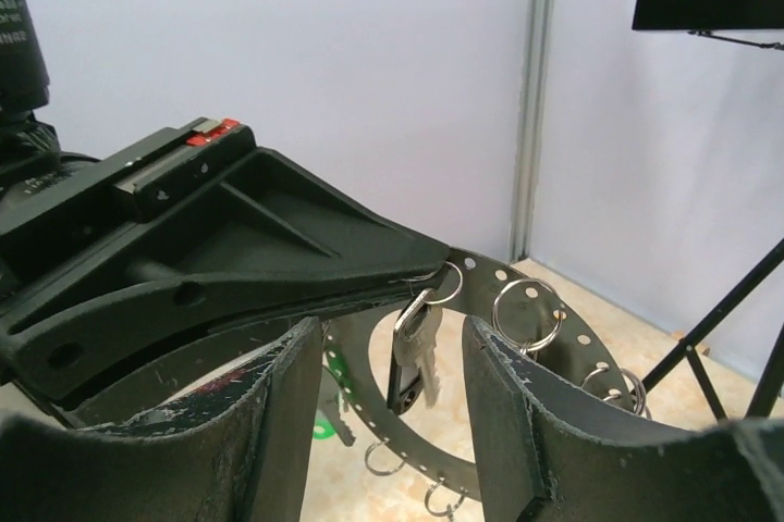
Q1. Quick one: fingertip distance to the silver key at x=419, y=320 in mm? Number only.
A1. 12

